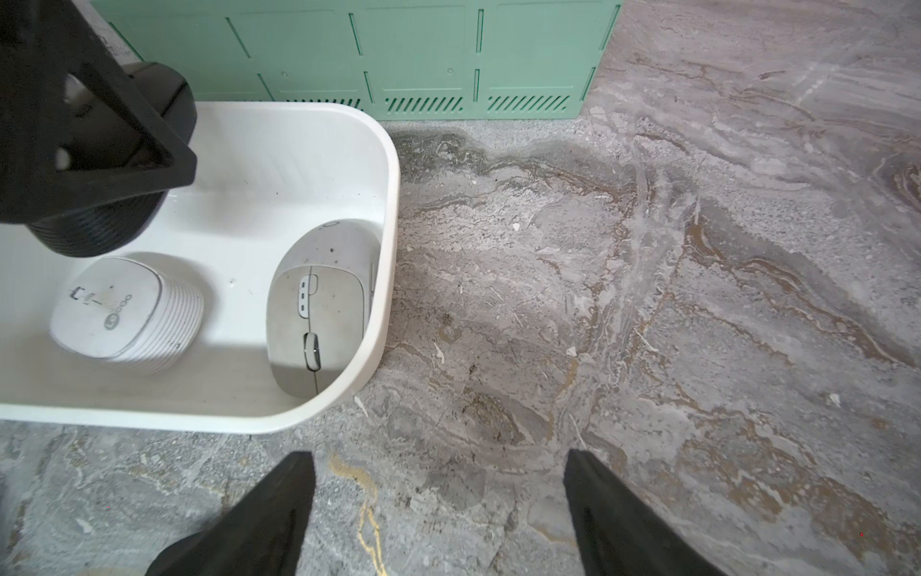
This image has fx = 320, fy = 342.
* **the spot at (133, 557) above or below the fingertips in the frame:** Below.
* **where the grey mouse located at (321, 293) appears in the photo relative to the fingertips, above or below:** Above.
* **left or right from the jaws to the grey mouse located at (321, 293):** Left.
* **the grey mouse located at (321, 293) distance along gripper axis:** 0.092 m.
